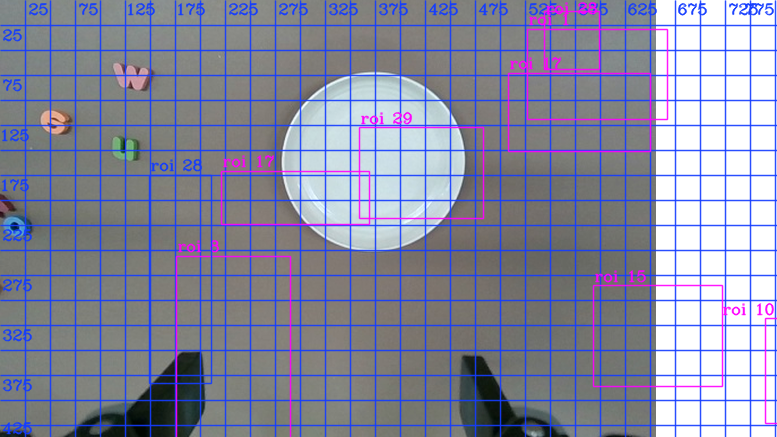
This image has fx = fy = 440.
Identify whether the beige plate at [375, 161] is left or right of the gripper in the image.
right
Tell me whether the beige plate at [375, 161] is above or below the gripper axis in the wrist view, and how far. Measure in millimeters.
up: 71 millimetres
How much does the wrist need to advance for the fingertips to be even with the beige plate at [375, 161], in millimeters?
about 342 millimetres
